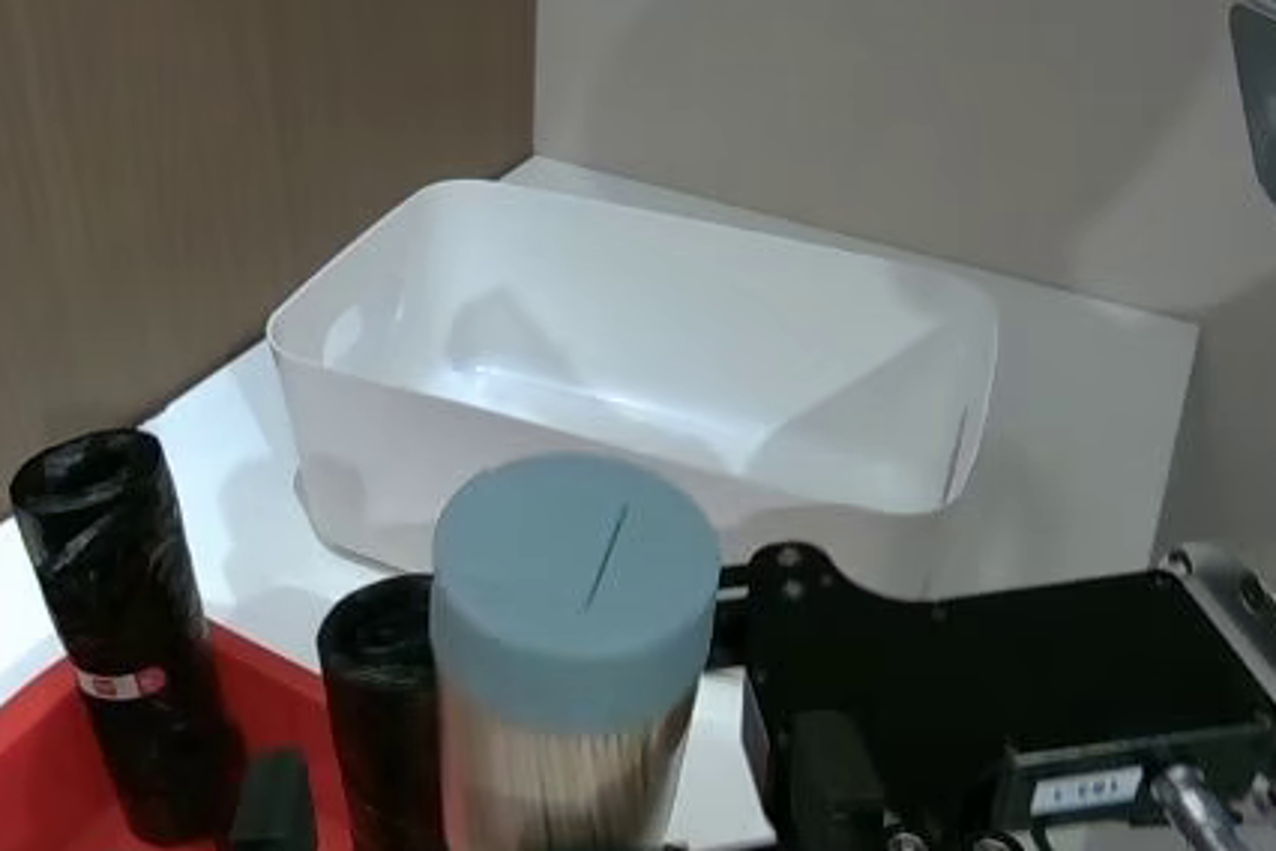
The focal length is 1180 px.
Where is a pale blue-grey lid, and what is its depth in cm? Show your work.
Position in the image: (576, 564)
Edges: (435, 586), (714, 600)
Apparent size = sqrt((714 - 435)^2 + (600 - 586)^2) = 279 px
Actual size ≈ 4.5 cm
Depth = focal length * actual size / apparent size = 1180 * 4.5 / 279 = 19.0 cm
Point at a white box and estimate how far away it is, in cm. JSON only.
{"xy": [795, 382], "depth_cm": 62.4}
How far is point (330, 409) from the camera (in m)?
0.506
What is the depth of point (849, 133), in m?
0.807
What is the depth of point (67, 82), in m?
0.540
